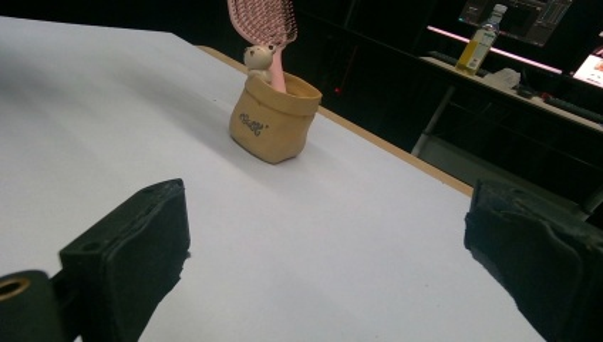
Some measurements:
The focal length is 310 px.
1. whats closer to the camera the spot at 214,217 or the spot at 452,126
the spot at 214,217
2. Depth estimate for the spot at 437,74, please. (in centimeters)
~104.2 cm
3. I want to know how far the spot at 461,264 is from the camera. (in centimeters)
~27.8 cm
4. How far from the camera would you say the spot at 562,177 is? (in centimeters)
~146.3 cm
5. What's the straight distance from the spot at 437,74 over to the spot at 452,126? (in centimeters)
~69.2 cm
6. Can you tell if the spot at 561,215 is more than 3 cm away from the camera?
yep
